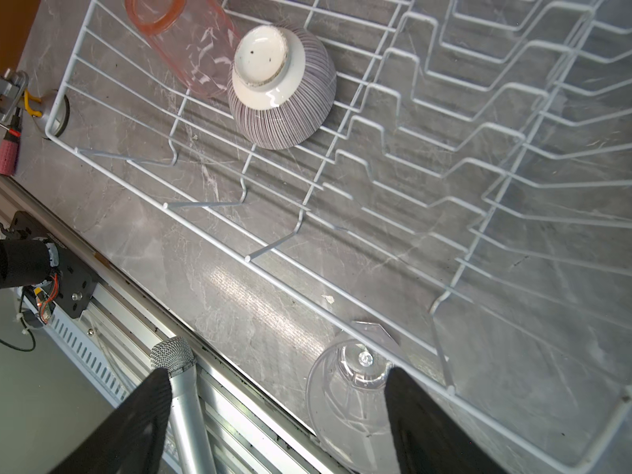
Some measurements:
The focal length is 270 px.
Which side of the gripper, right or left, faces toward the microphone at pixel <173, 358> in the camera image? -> left
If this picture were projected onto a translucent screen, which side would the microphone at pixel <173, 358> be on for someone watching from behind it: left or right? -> right
